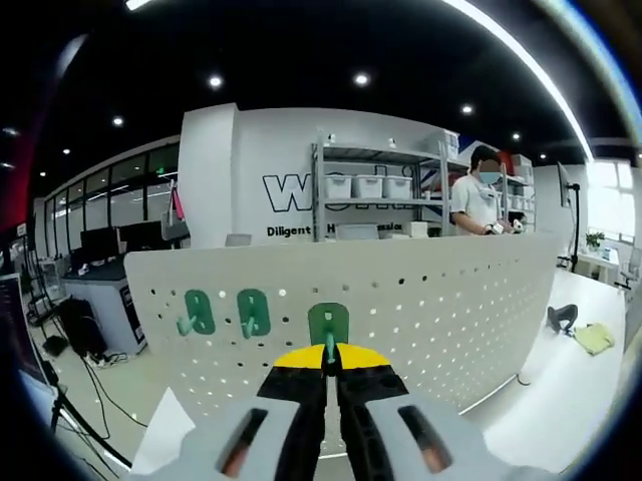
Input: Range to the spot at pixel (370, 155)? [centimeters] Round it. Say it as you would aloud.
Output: two hundred twenty-eight centimetres
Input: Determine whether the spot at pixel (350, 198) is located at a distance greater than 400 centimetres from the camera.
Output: no
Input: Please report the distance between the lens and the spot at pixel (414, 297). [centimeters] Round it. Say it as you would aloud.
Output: nineteen centimetres
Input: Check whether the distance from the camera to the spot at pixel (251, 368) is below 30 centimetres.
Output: yes
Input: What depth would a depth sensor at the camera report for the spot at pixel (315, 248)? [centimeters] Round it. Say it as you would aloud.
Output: sixteen centimetres
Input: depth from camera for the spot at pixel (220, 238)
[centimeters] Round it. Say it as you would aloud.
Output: two hundred seventeen centimetres
